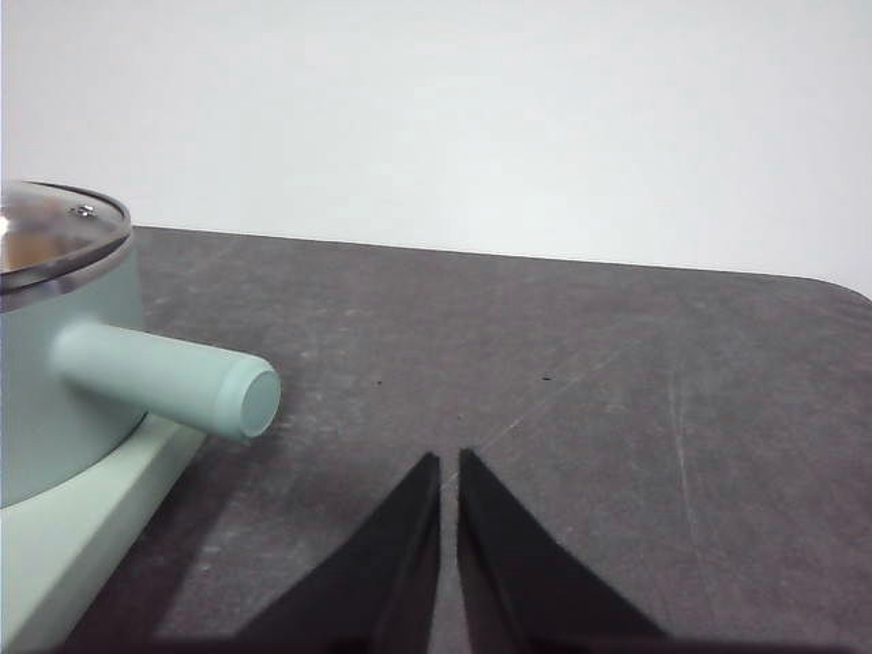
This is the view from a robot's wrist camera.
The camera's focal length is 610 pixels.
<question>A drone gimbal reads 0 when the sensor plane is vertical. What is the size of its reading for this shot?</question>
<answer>25°</answer>
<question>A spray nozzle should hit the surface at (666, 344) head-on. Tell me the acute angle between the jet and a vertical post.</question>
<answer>0°</answer>
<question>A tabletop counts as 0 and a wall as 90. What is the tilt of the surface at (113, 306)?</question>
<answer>86°</answer>
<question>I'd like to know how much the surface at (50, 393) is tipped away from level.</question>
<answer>87°</answer>
